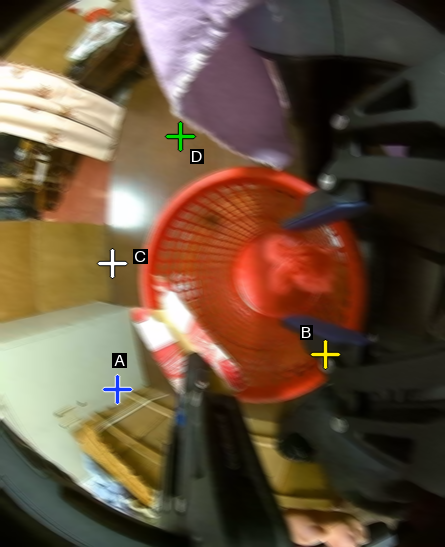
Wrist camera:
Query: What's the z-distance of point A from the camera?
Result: 82 cm
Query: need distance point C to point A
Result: 73 cm
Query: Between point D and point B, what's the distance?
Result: 109 cm
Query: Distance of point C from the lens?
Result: 114 cm
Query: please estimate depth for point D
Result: 86 cm
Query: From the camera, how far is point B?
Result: 7 cm
